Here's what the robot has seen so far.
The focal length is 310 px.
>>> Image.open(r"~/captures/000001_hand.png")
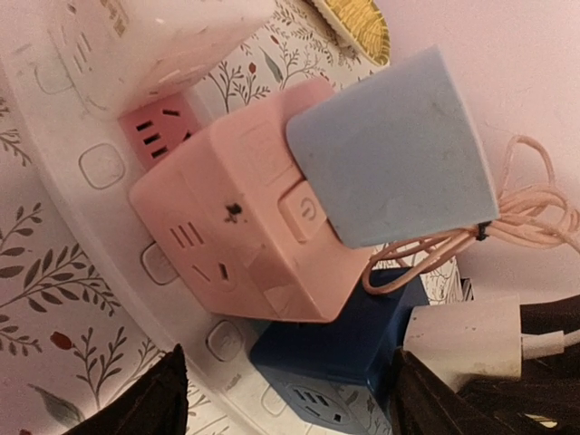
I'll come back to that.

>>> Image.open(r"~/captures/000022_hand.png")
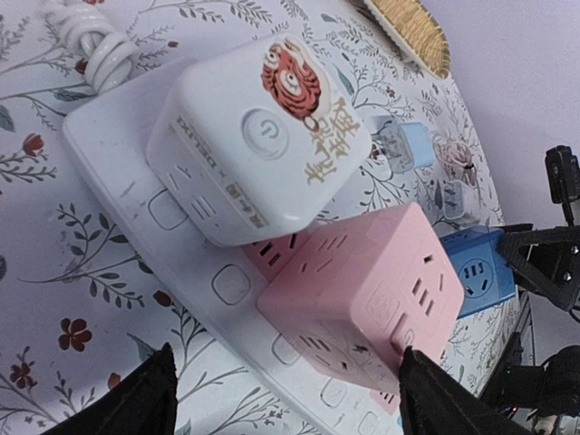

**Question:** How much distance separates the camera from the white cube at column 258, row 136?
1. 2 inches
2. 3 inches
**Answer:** 2

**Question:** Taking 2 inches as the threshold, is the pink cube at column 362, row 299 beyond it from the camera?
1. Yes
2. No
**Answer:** 1

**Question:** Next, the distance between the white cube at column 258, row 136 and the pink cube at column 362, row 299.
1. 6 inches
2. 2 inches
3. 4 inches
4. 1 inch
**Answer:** 2

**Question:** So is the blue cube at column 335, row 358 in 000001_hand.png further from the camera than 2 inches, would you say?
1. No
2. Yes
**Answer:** 2

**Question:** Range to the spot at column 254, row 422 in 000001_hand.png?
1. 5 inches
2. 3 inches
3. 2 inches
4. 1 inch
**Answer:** 1

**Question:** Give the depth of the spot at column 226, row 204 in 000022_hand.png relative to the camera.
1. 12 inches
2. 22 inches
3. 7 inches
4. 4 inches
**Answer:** 4

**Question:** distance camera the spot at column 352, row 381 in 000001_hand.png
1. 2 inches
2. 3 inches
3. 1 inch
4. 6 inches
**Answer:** 2

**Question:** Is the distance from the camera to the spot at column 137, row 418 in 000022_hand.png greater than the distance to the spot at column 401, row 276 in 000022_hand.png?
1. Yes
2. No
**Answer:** 2

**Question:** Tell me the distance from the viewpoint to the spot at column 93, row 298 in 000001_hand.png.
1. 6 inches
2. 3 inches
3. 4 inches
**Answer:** 3

